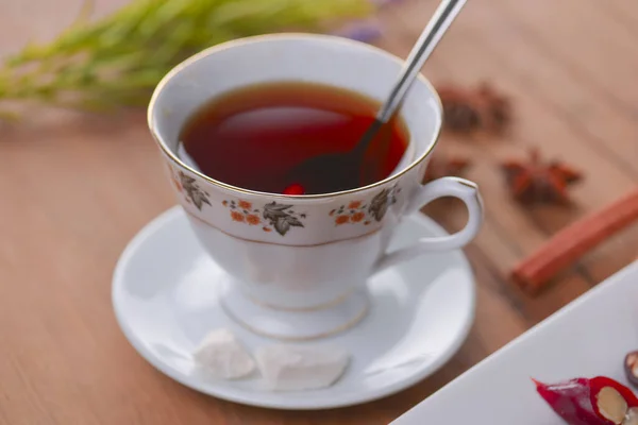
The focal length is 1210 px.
<question>How wide is the white teacup at (x=302, y=232) where the fingers would close on it?</question>
<answer>The white teacup at (x=302, y=232): about 10.2 cm.</answer>
<question>I'd like the real length of the white saucer at (x=374, y=344), please.</question>
<answer>About 12.3 cm, I think.</answer>
<question>For my lab report, what is the width of the star anise at (x=539, y=180)?</question>
<answer>It's about 3.0 cm across.</answer>
<question>What distance separates the white teacup at (x=302, y=232) from the camera?</question>
<answer>Roughly 37.8 cm.</answer>
<question>For this image, determine the depth of the star anise at (x=539, y=180).</question>
<answer>Its depth is about 47.2 cm.</answer>
